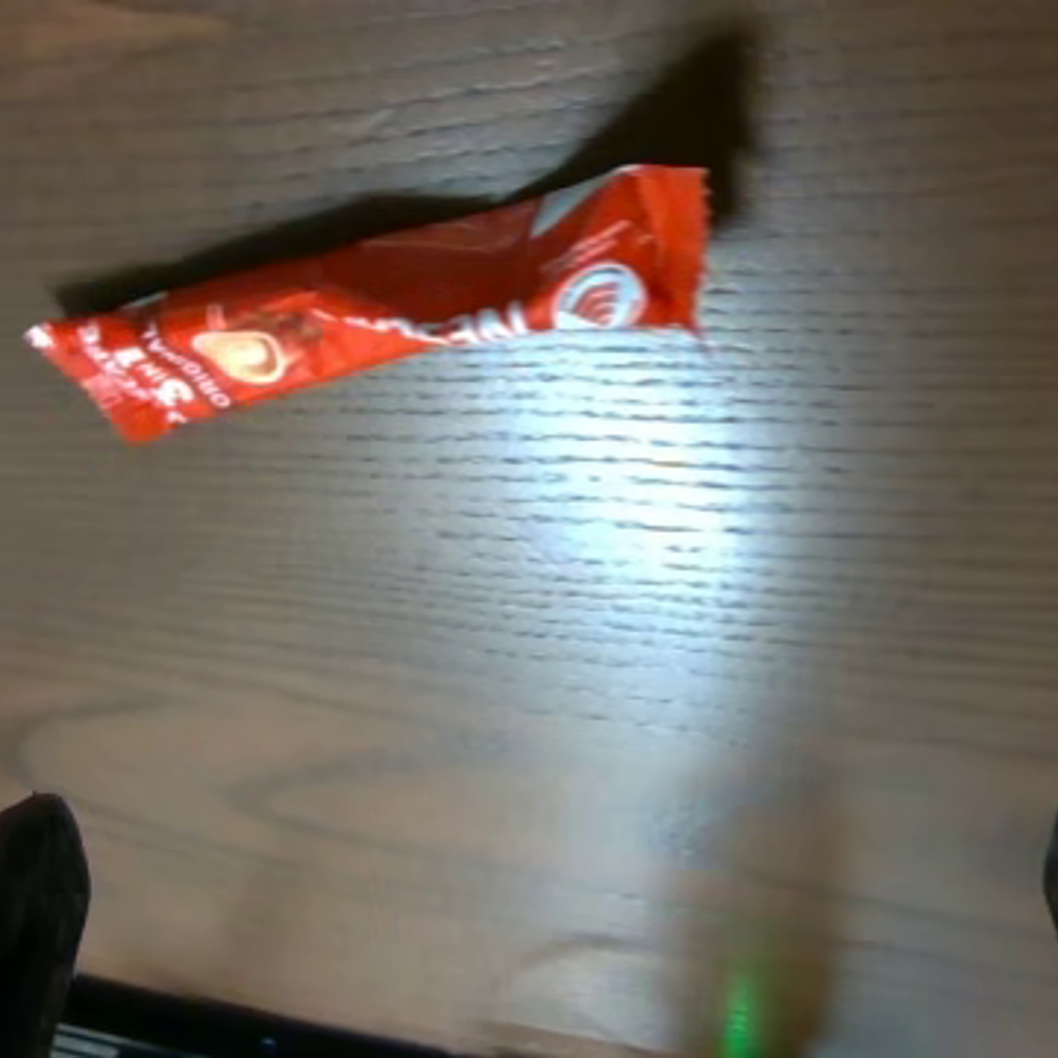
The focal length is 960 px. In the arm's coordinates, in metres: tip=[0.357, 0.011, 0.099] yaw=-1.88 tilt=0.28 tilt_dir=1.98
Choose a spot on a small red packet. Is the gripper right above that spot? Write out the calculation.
Small red packet: pixel (574, 260)
Going straight down, the gripper lands at: (676, 379)
Gap right in the picture ≈ -0.015 m
Gap up in the picture ≈ 0.033 m
Picture right, in the arm's axes = (cos(yaw), sin(yaw)) = (cos(-1.88), sin(-1.88)) = (-0.304, -0.953)
Picture up, in the arm's axes = (-sin(yaw), cos(yaw)) = (0.953, -0.304)
Move = gap right * picture right + gap up * picture up = -0.015 * (-0.304, -0.953) + 0.033 * (0.953, -0.304) = (0.036, 0.004) m
New position = tip + move = (0.357, 0.011) + (0.036, 0.004) = (0.393, 0.015) m
Length of the move = sqrt(0.036^2 + 0.004^2) = 0.036 m
Lined up (within 0.02 m)? 0.036 >= 0.02, so no
